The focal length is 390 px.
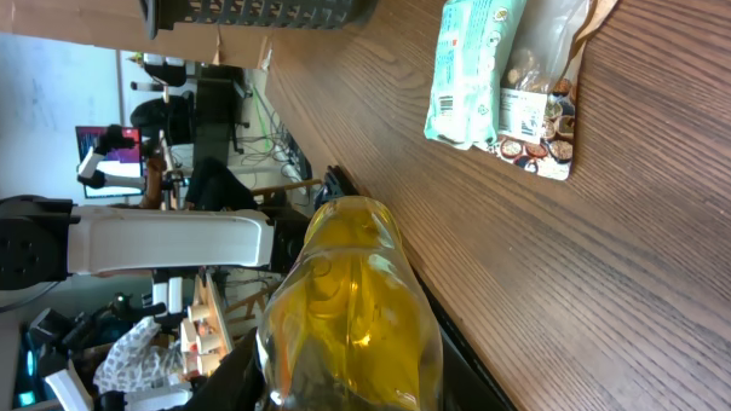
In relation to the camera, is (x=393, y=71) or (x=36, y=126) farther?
(x=36, y=126)

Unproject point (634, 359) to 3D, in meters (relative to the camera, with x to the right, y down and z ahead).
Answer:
(0.198, 0.113, 0.289)

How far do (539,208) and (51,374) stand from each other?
1565 mm

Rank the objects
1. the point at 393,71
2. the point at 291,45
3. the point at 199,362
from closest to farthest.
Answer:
the point at 393,71 < the point at 291,45 < the point at 199,362

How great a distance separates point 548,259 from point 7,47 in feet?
17.67

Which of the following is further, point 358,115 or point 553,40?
point 358,115

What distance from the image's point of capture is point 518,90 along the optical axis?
0.32 meters

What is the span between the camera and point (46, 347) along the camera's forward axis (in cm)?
122.1

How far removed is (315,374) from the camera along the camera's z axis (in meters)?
0.08

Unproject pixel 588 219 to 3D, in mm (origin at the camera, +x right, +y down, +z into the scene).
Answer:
(177, 11, 313)

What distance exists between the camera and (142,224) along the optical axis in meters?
0.39

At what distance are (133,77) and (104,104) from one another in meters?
0.44

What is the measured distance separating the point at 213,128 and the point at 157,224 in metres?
4.63

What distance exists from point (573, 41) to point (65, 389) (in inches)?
65.65

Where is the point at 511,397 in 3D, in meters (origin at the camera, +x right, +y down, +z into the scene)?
(0.143, 0.188, 0.383)

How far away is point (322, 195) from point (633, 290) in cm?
47.5

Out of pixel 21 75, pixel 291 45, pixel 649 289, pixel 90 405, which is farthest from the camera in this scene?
pixel 21 75

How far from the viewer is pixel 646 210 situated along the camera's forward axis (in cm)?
27.9

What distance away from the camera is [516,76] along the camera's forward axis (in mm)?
325

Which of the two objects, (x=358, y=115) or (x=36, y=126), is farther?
(x=36, y=126)

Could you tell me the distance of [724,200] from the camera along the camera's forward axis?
0.798 feet

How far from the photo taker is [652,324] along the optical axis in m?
0.28

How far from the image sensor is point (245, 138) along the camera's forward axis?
183.11 inches
